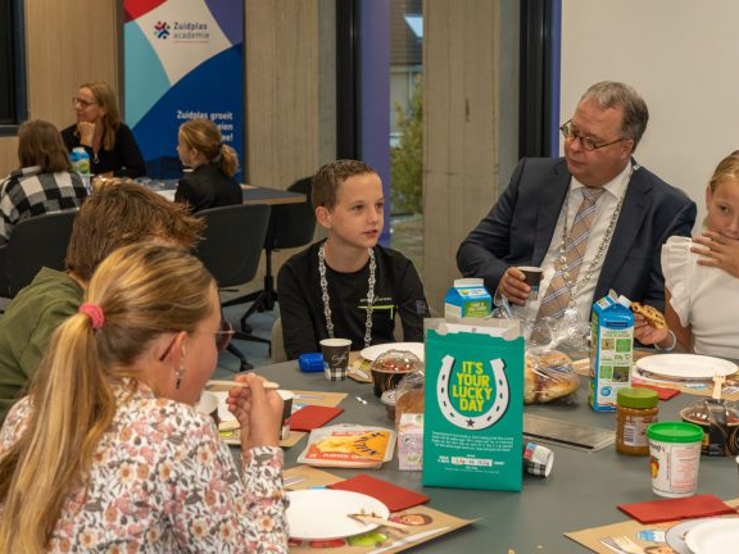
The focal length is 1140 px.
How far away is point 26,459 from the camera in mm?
1567

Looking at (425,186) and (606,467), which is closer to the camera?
(606,467)

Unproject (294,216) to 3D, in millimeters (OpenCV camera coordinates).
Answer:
(-434, -353, 6605)

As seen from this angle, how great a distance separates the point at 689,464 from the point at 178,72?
21.3 ft

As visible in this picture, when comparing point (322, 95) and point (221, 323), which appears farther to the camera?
point (322, 95)

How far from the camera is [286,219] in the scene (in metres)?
6.59

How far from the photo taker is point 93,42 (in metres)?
8.26

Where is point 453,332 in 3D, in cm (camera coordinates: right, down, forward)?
(15, 10, 202)

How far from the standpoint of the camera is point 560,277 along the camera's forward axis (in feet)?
12.2

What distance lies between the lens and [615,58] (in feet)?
16.4

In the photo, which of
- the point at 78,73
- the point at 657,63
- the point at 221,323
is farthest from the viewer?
the point at 78,73

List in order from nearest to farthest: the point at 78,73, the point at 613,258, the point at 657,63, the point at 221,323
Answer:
1. the point at 221,323
2. the point at 613,258
3. the point at 657,63
4. the point at 78,73

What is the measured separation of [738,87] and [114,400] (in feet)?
11.5

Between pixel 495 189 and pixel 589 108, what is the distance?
2.49 m

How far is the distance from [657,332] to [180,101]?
222 inches

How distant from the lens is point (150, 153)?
7975 mm

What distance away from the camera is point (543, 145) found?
620 centimetres

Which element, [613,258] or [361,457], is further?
[613,258]

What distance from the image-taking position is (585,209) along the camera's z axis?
376cm

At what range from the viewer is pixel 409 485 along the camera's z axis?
2067mm

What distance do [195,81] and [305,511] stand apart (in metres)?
6.41

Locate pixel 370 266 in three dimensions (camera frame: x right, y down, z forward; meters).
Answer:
(0.00, -0.03, 3.37)

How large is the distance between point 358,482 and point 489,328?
362 mm
